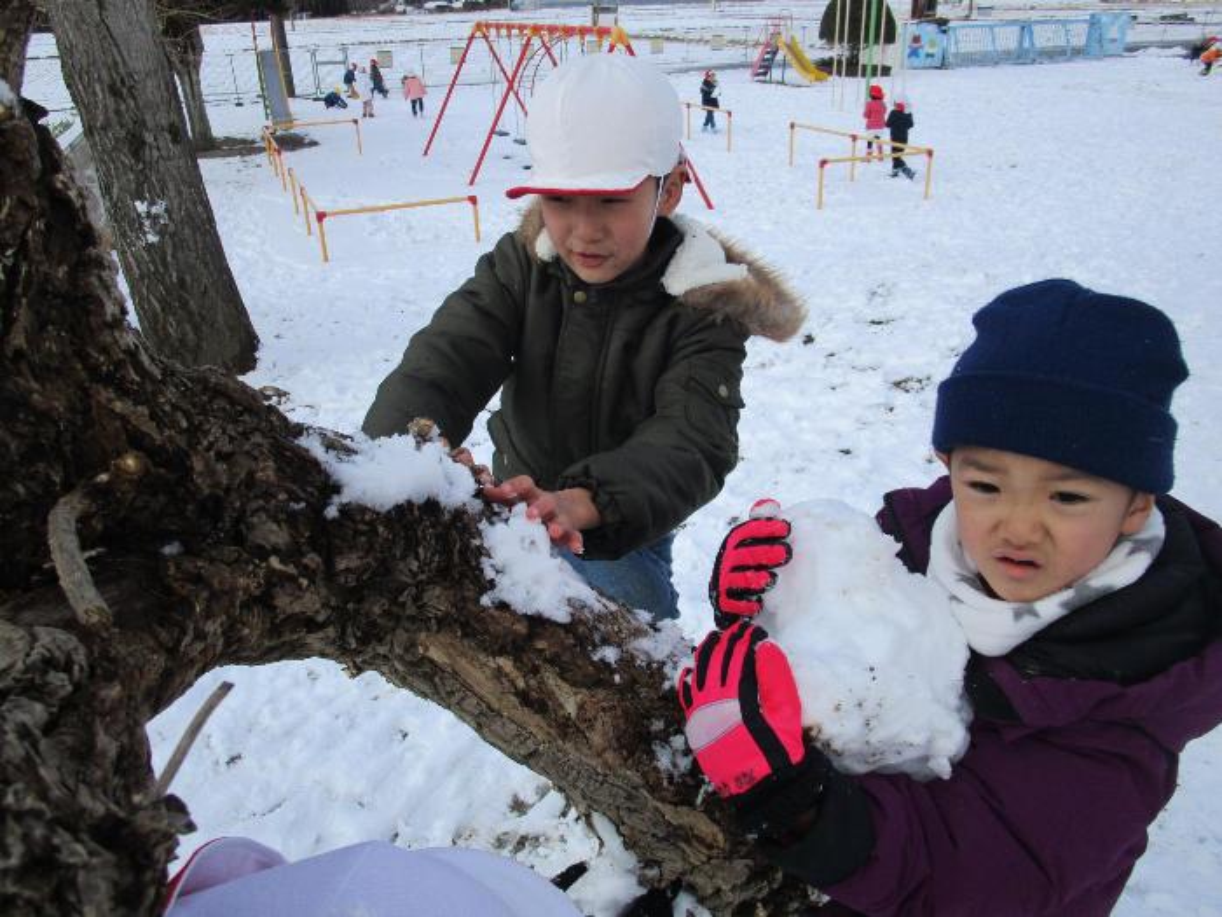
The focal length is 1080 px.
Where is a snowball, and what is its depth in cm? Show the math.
Position in the image: (868, 647)
Endpoints: (805, 503), (927, 776)
Size in the image = √((927 - 805)² + (776 - 503)²) = 299 px
Physical size ≈ 26.6 cm
Distance = focal length × physical size / size in the image = 1080 × 26.6 / 299 = 96.1 cm
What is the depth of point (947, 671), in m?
0.96
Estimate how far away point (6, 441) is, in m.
0.73
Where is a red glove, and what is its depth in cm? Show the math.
Position in the image: (741, 710)
Endpoints: (734, 626), (749, 788)
Size in the image = √((749 - 734)² + (788 - 626)²) = 163 px
Physical size ≈ 13.8 cm
Distance = focal length × physical size / size in the image = 1080 × 13.8 / 163 = 91.4 cm
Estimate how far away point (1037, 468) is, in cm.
92.4
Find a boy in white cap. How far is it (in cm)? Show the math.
Position in the image: (599, 337)
Endpoints: (589, 579), (610, 55)
Size in the image = √((610 - 589)² + (579 - 55)²) = 524 px
Physical size ≈ 60.7 cm
Distance = focal length × physical size / size in the image = 1080 × 60.7 / 524 = 125.1 cm
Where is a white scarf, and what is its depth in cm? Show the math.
Position in the image: (1039, 613)
Endpoints: (950, 598), (1153, 561)
Size in the image = √((1153 - 950)² + (598 - 561)²) = 206 px
Physical size ≈ 18.0 cm
Distance = focal length × physical size / size in the image = 1080 × 18.0 / 206 = 94.4 cm
